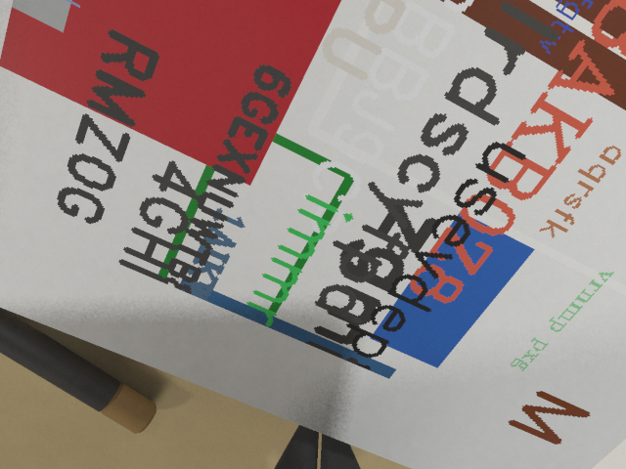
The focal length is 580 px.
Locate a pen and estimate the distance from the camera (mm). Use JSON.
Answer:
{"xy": [44, 357], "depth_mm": 162}

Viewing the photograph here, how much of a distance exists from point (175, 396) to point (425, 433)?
121 millimetres

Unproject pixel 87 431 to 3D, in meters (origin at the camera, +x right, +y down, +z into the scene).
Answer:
(-0.072, 0.063, 0.190)

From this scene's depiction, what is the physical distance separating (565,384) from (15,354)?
0.145 meters

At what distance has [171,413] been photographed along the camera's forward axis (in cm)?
18.3

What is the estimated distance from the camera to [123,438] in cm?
19.0

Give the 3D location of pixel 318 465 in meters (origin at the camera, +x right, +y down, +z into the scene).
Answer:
(0.002, 0.076, 0.190)

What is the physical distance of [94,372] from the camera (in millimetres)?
168

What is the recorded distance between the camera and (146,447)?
0.628 ft

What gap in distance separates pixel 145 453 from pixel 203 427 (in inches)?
0.97

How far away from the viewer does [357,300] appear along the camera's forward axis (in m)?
0.065

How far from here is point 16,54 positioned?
54mm

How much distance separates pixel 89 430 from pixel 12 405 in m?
0.024

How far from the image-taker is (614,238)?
0.058 m

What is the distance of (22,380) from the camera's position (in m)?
0.180
